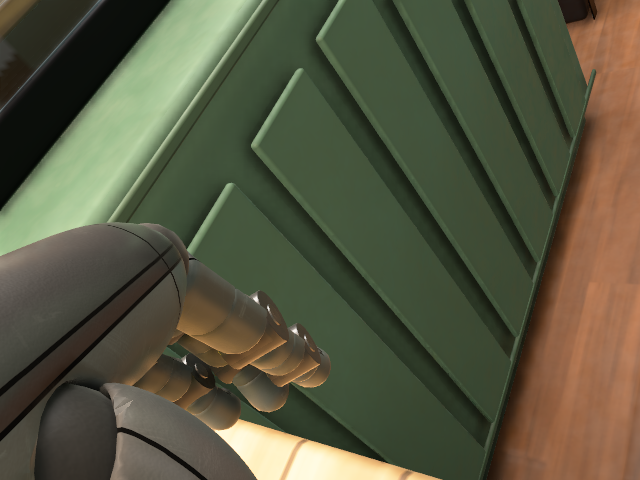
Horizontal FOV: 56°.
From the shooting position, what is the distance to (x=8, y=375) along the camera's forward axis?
0.250 feet

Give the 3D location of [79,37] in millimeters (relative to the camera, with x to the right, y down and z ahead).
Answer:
(-301, -254, 757)

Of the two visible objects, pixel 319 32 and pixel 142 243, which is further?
pixel 319 32

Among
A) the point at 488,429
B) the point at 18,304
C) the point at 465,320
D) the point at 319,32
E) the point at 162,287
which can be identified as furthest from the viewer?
the point at 488,429

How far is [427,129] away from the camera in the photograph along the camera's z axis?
3.004 ft

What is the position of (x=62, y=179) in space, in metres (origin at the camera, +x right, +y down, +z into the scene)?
(-0.275, -0.065, 0.644)

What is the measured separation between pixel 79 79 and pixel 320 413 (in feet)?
1.70

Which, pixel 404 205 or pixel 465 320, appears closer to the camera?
pixel 404 205

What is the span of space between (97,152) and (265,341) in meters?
0.52

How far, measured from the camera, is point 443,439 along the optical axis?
953mm

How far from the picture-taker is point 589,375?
3.891 ft

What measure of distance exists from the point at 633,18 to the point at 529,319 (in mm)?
1030

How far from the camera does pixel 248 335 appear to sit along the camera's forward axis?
0.18 metres

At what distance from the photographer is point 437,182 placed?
0.94 meters

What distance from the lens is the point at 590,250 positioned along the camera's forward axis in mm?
1357

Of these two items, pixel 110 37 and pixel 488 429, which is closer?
pixel 110 37

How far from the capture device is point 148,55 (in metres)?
0.76

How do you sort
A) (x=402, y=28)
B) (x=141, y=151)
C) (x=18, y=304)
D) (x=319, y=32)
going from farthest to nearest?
1. (x=402, y=28)
2. (x=319, y=32)
3. (x=141, y=151)
4. (x=18, y=304)

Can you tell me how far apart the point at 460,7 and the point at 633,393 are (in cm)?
77.0

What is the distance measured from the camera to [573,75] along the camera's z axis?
139.7 centimetres

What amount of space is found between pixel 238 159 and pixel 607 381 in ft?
2.91

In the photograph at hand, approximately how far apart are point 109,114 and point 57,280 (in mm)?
647

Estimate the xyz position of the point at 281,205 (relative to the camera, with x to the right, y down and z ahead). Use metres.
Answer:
(-0.046, -0.041, 0.715)
